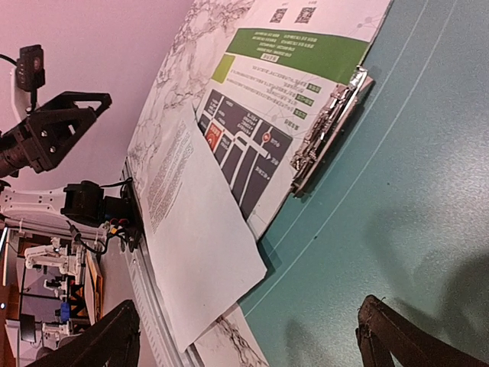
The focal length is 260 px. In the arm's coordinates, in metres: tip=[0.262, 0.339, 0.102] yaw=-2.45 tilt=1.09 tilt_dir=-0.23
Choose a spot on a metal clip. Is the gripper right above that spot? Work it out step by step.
Metal clip: at (337, 110)
Going straight down, the gripper lands at: (343, 296)
Error right in the picture: about 0.017 m (measured in the arm's xy plane; from this camera angle, the point appears left of the landing spot)
Error up in the picture: about 0.117 m
Picture right, in the arm's axes = (cos(yaw), sin(yaw)) = (cos(-2.45), sin(-2.45)) = (-0.770, -0.638)
Picture up, in the arm's axes = (-sin(yaw), cos(yaw)) = (0.638, -0.770)
Move = error right * picture right + error up * picture up = 0.017 * (-0.770, -0.638) + 0.117 * (0.638, -0.770) = (0.062, -0.101) m
Target = tip + move = (0.262, 0.339) + (0.062, -0.101) = (0.324, 0.238) m
Distance to move = sqrt(0.062^2 + (-0.101)^2) = 0.119 m
Lined up (within 0.02 m)? 0.119 >= 0.02, so no
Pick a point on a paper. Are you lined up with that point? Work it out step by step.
Paper: at (208, 263)
Going straight down, the gripper lands at: (343, 296)
Error right in the picture: about -0.144 m
Error up in the picture: about 0.028 m
Picture right, in the arm's axes = (cos(yaw), sin(yaw)) = (cos(-2.45), sin(-2.45)) = (-0.770, -0.638)
Picture up, in the arm's axes = (-sin(yaw), cos(yaw)) = (0.638, -0.770)
Move = error right * picture right + error up * picture up = -0.144 * (-0.770, -0.638) + 0.028 * (0.638, -0.770) = (0.129, 0.070) m
Target = tip + move = (0.262, 0.339) + (0.129, 0.070) = (0.391, 0.409) m
Distance to move = sqrt(0.129^2 + 0.070^2) = 0.147 m
Lined up (within 0.02 m)? 0.147 >= 0.02, so no
